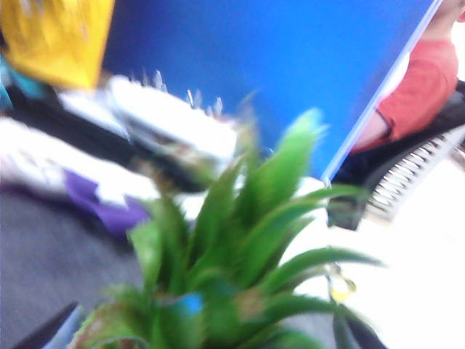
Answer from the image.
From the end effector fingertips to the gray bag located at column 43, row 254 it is 223 mm.
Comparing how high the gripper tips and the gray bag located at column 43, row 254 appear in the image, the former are lower.
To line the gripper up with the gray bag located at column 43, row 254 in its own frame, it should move 146 mm left and 103 mm down.
